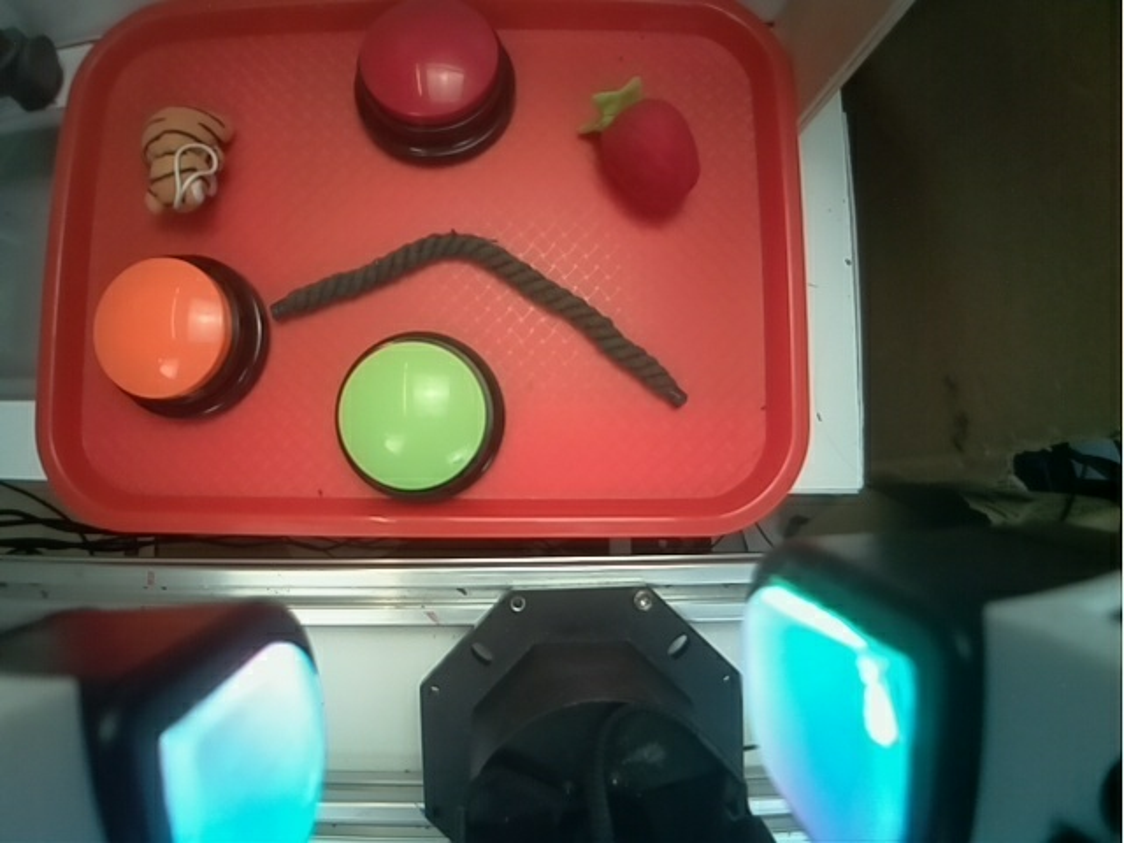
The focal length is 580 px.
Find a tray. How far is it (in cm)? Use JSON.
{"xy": [705, 285], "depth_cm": 31.6}
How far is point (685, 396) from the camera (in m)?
0.310
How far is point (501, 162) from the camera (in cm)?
31.9
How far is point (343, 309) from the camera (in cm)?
31.2
